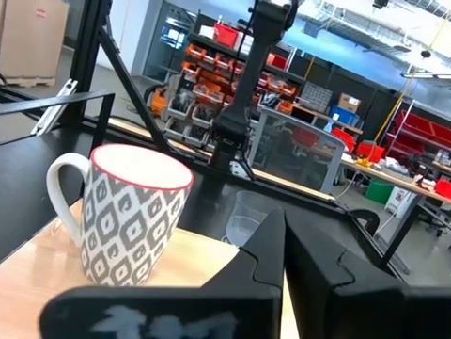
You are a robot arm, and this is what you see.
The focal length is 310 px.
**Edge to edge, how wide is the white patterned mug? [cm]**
My estimate is 10.6 cm.

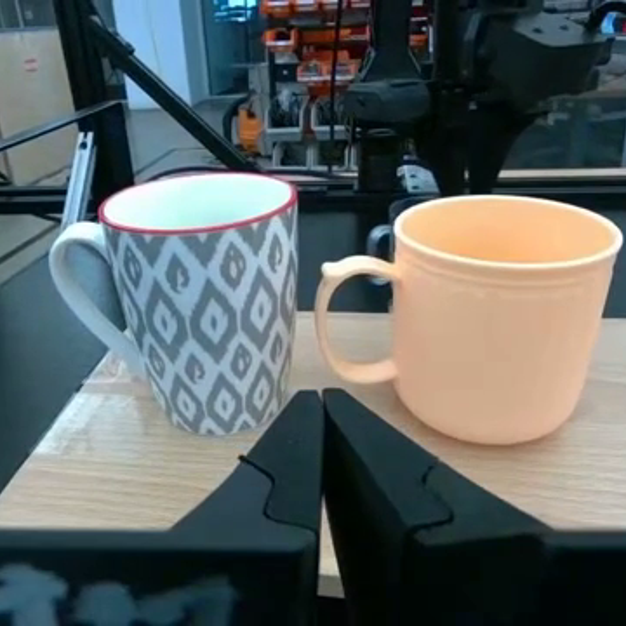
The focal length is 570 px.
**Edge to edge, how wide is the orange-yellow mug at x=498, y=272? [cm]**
My estimate is 10.9 cm.

